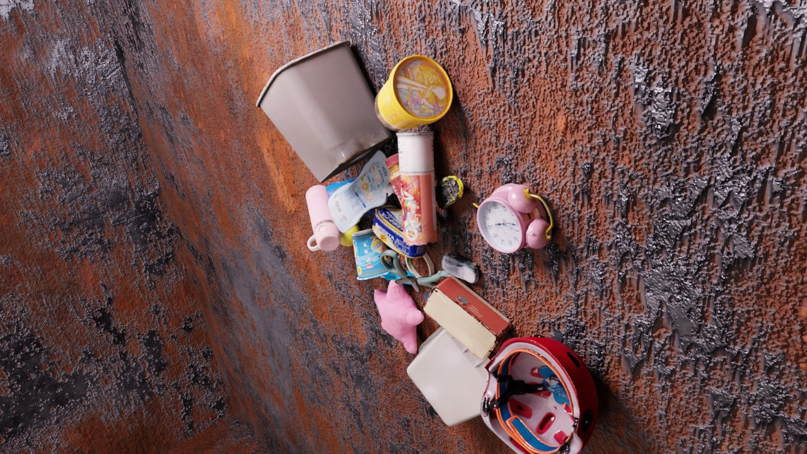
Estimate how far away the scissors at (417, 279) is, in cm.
125.4
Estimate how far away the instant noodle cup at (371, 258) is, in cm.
139.0
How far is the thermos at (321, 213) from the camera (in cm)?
144.7
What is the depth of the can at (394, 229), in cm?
126.4
